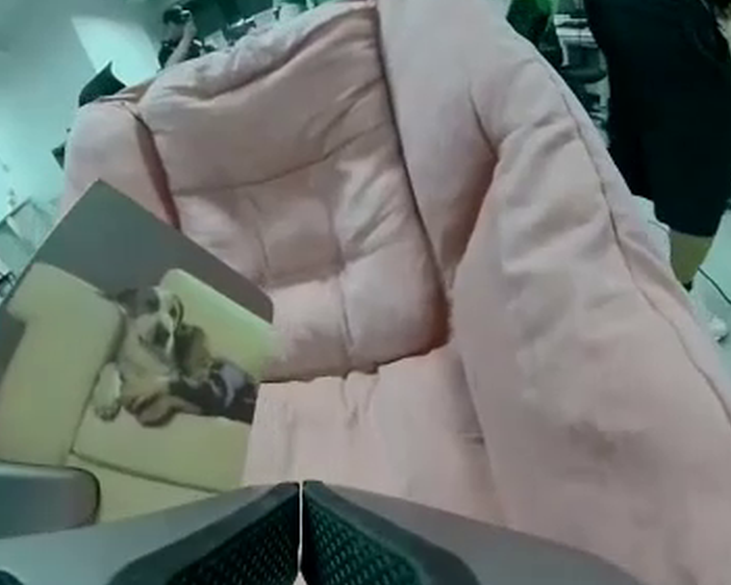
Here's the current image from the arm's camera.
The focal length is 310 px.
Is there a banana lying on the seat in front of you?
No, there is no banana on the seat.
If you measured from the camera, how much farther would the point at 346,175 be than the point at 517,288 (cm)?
approx. 16.6 cm
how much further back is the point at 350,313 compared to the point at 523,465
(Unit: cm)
approx. 21.5 cm
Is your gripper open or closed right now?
It looks closed.
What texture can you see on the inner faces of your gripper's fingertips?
They have dark pads covered in a fine, bumpy grid-like texture.
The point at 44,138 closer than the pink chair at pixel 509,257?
no
